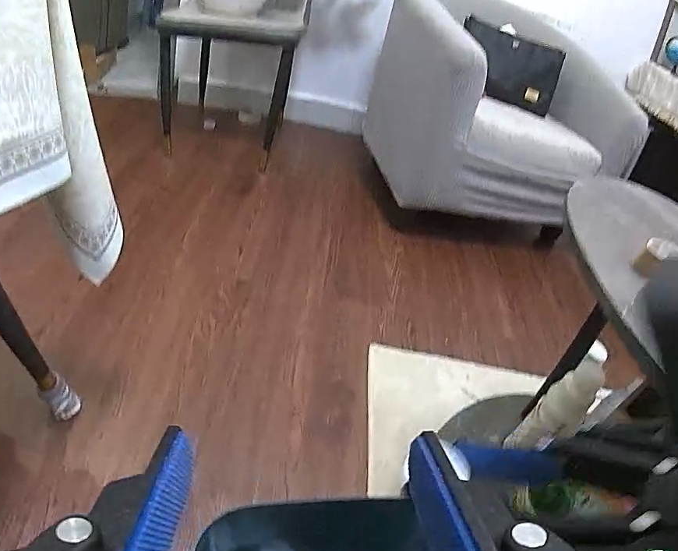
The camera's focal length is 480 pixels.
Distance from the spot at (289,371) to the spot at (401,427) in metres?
The spot at (401,427) and the spot at (289,371) are 0.221 m apart.
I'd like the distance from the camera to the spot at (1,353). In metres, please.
In camera coordinates, the spot at (1,353) has a depth of 0.695 m.
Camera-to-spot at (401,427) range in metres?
From the lens, the spot at (401,427) is about 0.788 m away.
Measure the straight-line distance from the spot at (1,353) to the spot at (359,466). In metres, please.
The distance of the spot at (1,353) from the spot at (359,466) is about 0.659 m.
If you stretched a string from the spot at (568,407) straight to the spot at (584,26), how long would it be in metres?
A string stretched from the spot at (568,407) to the spot at (584,26) would measure 1.560 m.
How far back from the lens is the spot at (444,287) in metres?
The camera is separated from the spot at (444,287) by 1.128 m.
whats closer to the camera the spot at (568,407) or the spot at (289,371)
Between the spot at (289,371) and the spot at (568,407), the nearer to the camera turns out to be the spot at (568,407).
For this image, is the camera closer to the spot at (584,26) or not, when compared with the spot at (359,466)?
No
